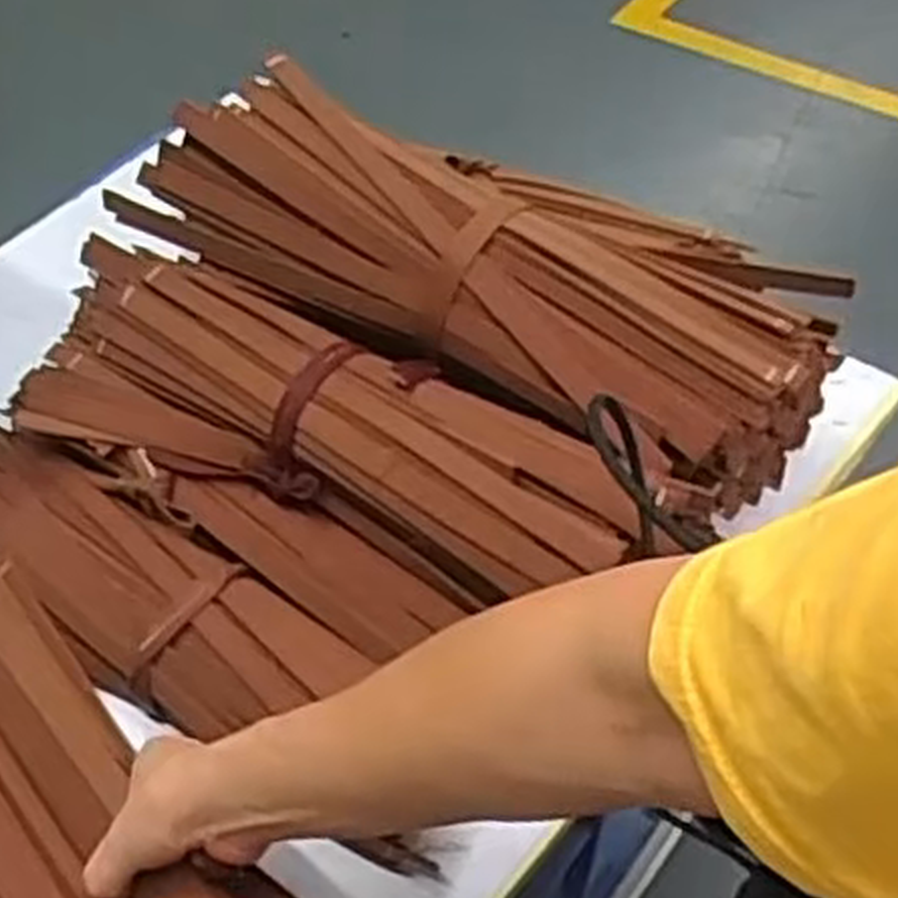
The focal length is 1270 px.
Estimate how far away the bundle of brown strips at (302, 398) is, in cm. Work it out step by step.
Opposite edges: (76, 303), (625, 560)
Real span ≈ 35.3 cm
Span in pixels = sqrt((625 - 76)^2 + (560 - 303)^2) = 606 px
Distance = focal length * real span / span in pixels = 1270 * 35.3 / 606 = 74.0 cm
